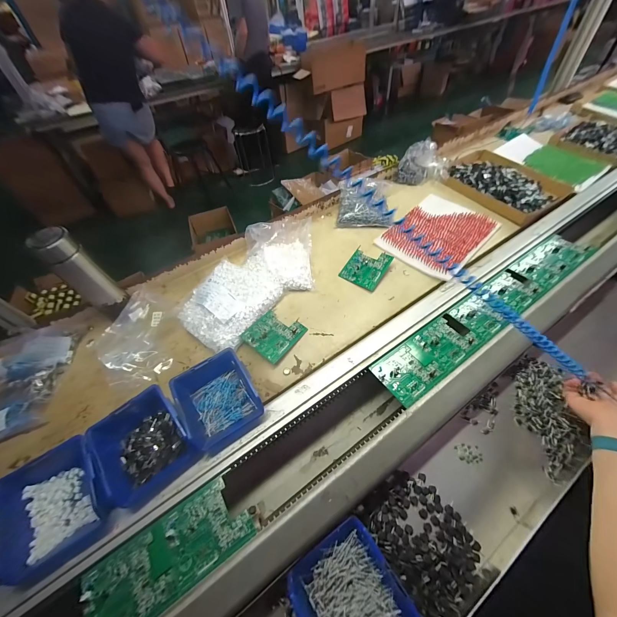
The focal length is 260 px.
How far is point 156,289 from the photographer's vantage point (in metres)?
0.604

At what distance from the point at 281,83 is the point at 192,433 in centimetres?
261.1

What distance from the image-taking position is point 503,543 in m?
0.373

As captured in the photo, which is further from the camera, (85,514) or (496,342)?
(496,342)

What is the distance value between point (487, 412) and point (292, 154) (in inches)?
101.79

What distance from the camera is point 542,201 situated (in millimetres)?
741

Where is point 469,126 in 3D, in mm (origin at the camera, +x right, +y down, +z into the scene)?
(1175, -1329, 1929)

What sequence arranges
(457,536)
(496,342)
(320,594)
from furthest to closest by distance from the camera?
(496,342) → (457,536) → (320,594)

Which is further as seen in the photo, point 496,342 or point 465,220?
point 465,220

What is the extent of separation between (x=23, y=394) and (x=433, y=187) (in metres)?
1.118

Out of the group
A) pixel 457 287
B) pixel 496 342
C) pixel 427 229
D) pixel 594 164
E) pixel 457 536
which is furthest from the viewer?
pixel 594 164

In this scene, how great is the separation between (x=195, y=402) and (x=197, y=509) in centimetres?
15.6

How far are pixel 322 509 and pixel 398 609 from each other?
132 mm

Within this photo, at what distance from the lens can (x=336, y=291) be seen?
62.3 centimetres

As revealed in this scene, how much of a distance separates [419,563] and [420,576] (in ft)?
0.042

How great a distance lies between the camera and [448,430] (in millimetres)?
460

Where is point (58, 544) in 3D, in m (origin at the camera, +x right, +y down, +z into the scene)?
(-0.356, 0.336, 0.376)

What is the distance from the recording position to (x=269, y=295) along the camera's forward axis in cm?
58.7

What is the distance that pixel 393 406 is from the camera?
1.802ft

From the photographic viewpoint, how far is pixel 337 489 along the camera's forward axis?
0.380 meters

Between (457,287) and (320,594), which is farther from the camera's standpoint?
(457,287)

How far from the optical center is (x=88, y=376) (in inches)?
19.69

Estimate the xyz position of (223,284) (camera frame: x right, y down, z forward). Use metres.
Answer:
(-0.188, -0.054, 0.580)
